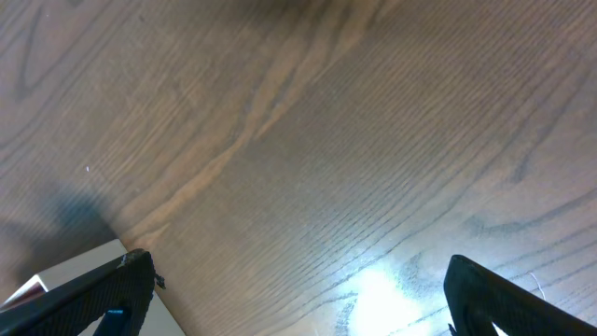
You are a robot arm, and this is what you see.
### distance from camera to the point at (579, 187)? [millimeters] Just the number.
239

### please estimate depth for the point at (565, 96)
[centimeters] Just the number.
23

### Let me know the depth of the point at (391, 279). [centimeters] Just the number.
28

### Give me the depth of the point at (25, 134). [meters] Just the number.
0.37

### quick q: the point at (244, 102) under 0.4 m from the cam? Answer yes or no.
yes

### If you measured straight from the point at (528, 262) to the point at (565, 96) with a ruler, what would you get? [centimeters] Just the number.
14

